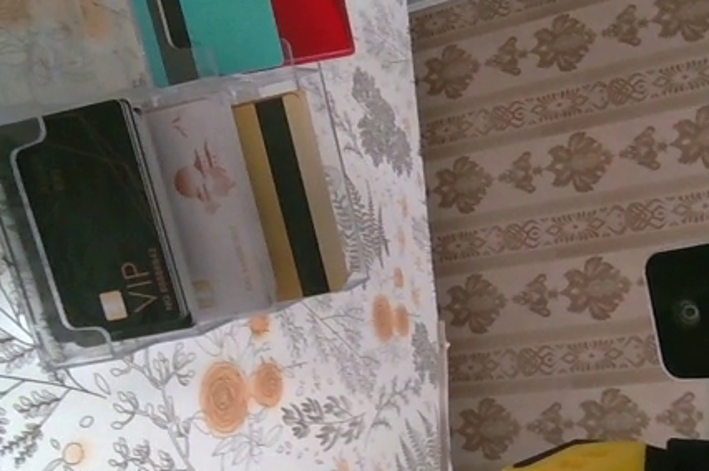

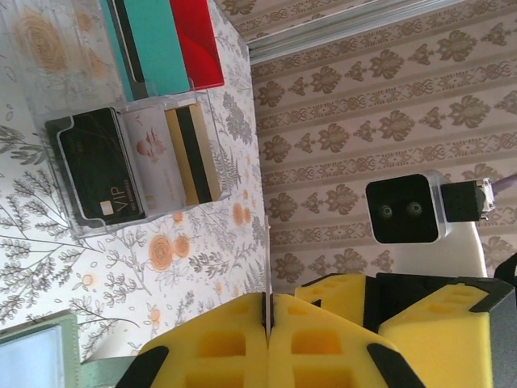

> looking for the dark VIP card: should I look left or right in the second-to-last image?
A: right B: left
B
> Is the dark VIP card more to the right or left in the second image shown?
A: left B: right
A
